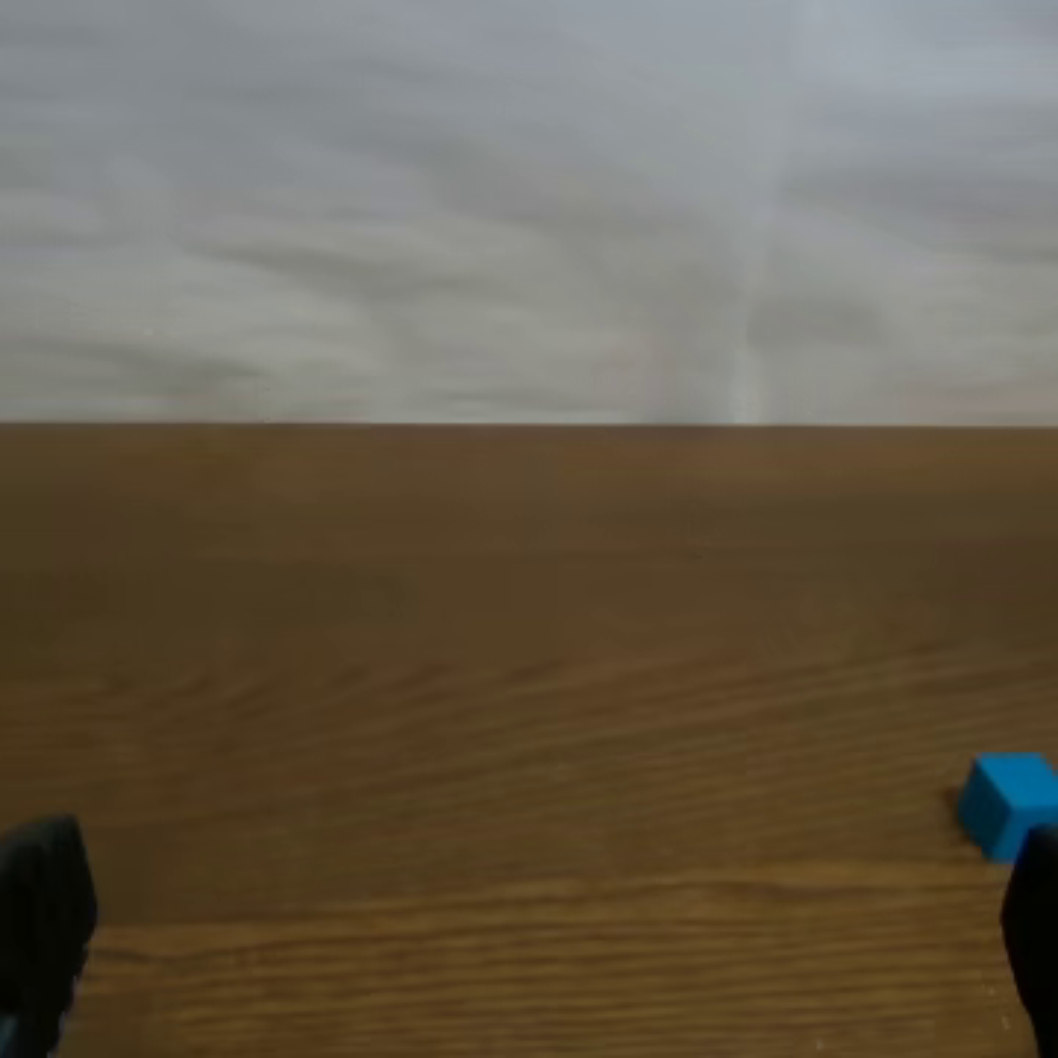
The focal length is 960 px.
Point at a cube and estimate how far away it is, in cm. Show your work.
Position in the image: (1018, 797)
Endpoints: (965, 830), (1052, 770)
Size in pixels = √((1052 - 965)² + (830 - 770)²) = 106 px
Physical size ≈ 3.8 cm
Distance from the camera = focal length × physical size / size in pixels = 960 × 3.8 / 106 = 34.4 cm
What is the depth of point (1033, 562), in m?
0.54
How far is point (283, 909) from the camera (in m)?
0.30
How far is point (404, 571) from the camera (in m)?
0.48
